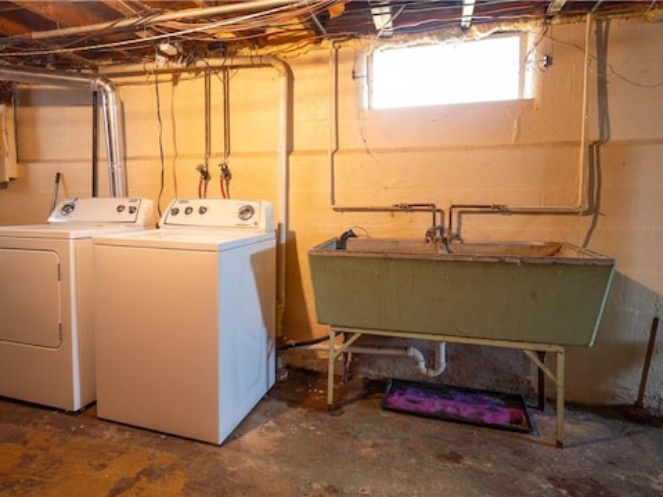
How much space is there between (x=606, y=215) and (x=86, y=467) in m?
2.91

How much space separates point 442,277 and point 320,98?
1465 mm

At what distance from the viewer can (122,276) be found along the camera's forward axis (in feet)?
6.57

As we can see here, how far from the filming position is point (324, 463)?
1889 mm

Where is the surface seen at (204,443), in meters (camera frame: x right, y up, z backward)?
(-0.61, -0.94, -1.98)

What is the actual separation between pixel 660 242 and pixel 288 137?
7.29 feet

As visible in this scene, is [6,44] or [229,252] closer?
[229,252]

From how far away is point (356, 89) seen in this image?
8.82 feet

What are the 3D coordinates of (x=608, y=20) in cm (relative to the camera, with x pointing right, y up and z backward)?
(149, 124, -237)

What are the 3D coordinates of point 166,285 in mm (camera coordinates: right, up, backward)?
(-780, -176, -1938)

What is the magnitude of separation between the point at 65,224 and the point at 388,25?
2397 millimetres

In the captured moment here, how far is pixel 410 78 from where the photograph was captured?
106 inches

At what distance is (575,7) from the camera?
2.33 metres

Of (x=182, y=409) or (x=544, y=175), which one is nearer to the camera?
(x=182, y=409)

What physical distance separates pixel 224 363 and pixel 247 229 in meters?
0.83

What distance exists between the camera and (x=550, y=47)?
2.44 metres

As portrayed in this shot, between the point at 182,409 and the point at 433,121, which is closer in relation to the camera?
the point at 182,409

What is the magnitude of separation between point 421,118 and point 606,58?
1008 mm

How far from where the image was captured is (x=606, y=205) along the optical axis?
2.43 m

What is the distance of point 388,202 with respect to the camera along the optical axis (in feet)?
8.77

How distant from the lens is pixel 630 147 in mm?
2386
